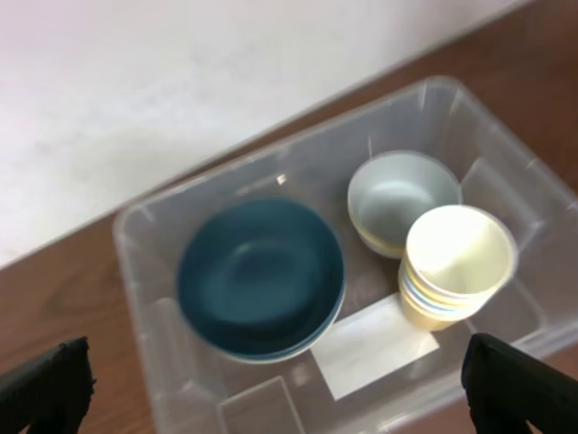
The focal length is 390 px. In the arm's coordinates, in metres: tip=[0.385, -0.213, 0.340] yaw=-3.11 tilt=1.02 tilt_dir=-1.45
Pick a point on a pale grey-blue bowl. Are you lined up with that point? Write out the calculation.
Pale grey-blue bowl: pixel (399, 198)
Going straight down, the gripper lands: below the image
Error right in the image ~ 0.117 m
Error up in the image ~ 0.250 m
Image right, in the arm's axes = (cos(yaw), sin(yaw)) = (cos(-3.11), sin(-3.11)) = (-1.000, -0.032)
Image up, in the arm's axes = (-sin(yaw), cos(yaw)) = (0.032, -1.000)
Move = error right * image right + error up * image up = 0.117 * (-1.000, -0.032) + 0.250 * (0.032, -1.000) = (-0.109, -0.254) m
Goal = tip + move = (0.385, -0.213) + (-0.109, -0.254) = (0.276, -0.467) m
Length of the move = sqrt((-0.109)**2 + (-0.254)**2) = 0.276 m
Lined up (within 0.02 m)? 0.276 >= 0.02, so no
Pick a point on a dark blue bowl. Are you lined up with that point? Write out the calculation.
Dark blue bowl: pixel (260, 277)
Going straight down, the gripper lands: below the image
Error right in the image ~ -0.048 m
Error up in the image ~ 0.150 m
Image right, in the arm's axes = (cos(yaw), sin(yaw)) = (cos(-3.11), sin(-3.11)) = (-1.000, -0.032)
Image up, in the arm's axes = (-sin(yaw), cos(yaw)) = (0.032, -1.000)
Move = error right * image right + error up * image up = -0.048 * (-1.000, -0.032) + 0.150 * (0.032, -1.000) = (0.053, -0.148) m
Goal = tip + move = (0.385, -0.213) + (0.053, -0.148) = (0.438, -0.361) m
Length of the move = sqrt(0.053**2 + (-0.148)**2) = 0.157 m
Lined up (within 0.02 m)? 0.157 >= 0.02, so no
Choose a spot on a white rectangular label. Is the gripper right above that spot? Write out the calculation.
White rectangular label: pixel (375, 347)
Going straight down, the gripper lands: below the image
Error right in the image ~ 0.071 m
Error up in the image ~ 0.083 m
Image right, in the arm's axes = (cos(yaw), sin(yaw)) = (cos(-3.11), sin(-3.11)) = (-1.000, -0.032)
Image up, in the arm's axes = (-sin(yaw), cos(yaw)) = (0.032, -1.000)
Move = error right * image right + error up * image up = 0.071 * (-1.000, -0.032) + 0.083 * (0.032, -1.000) = (-0.068, -0.085) m
Goal = tip + move = (0.385, -0.213) + (-0.068, -0.085) = (0.317, -0.298) m
Length of the move = sqrt((-0.068)**2 + (-0.085)**2) = 0.109 m
Lined up (within 0.02 m)? 0.109 >= 0.02, so no
